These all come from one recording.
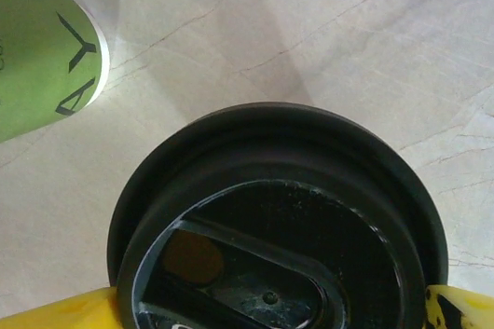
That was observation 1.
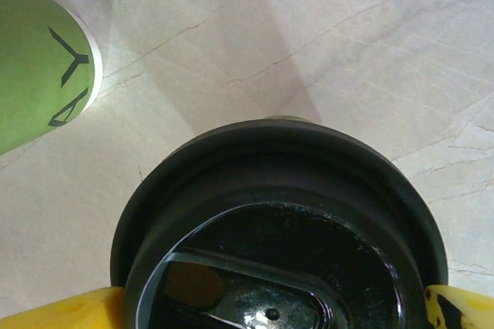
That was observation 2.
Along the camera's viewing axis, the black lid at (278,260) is 0.084 meters out.
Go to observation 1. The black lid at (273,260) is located 0.019 meters from the end effector's fingertips.
